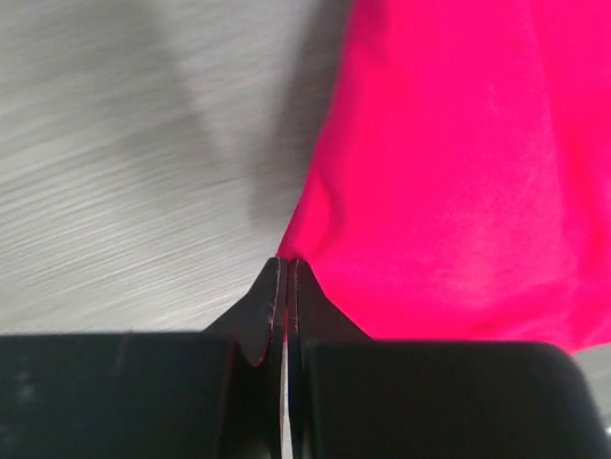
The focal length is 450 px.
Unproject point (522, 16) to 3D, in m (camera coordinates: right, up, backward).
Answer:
(0.081, 0.079, -0.164)

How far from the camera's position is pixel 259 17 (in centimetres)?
15.6

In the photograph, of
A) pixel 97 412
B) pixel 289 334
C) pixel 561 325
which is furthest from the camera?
pixel 561 325

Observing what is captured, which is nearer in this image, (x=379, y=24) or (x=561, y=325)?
(x=379, y=24)

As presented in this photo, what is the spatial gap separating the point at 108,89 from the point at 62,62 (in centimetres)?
1.7

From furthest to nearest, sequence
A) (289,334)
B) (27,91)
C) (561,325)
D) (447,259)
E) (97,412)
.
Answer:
(561,325)
(447,259)
(27,91)
(289,334)
(97,412)

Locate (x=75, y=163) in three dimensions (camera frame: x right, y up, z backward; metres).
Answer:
(-0.090, 0.026, -0.170)

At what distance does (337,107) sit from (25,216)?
13.3 centimetres

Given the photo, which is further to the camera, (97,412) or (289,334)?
(289,334)

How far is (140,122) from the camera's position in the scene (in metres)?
0.17

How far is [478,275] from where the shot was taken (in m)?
0.21

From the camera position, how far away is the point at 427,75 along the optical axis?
16.6 cm

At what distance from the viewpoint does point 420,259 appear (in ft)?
0.67

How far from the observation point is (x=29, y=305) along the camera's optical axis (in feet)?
0.65

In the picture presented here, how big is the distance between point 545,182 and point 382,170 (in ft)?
0.25

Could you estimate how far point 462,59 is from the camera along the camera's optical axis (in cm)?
16.6

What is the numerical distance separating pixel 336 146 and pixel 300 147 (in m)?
0.02

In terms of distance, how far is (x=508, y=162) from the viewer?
0.624ft

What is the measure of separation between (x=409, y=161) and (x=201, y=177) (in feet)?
0.28

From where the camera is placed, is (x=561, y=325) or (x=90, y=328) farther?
(x=561, y=325)

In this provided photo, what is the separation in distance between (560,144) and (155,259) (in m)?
0.18

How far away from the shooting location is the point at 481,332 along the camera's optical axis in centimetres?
23.3

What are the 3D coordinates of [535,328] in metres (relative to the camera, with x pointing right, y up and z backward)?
(0.122, -0.052, -0.239)
